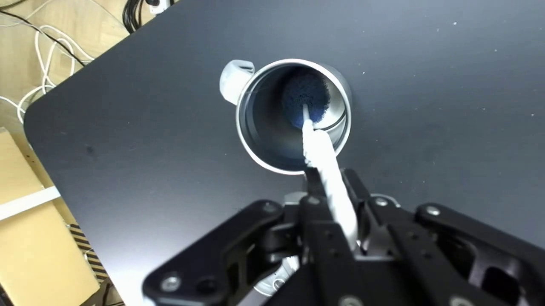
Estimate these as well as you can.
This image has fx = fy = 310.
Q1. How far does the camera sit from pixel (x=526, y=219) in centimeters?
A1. 42.4

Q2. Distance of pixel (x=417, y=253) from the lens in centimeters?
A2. 9.0

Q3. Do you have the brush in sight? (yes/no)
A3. Yes.

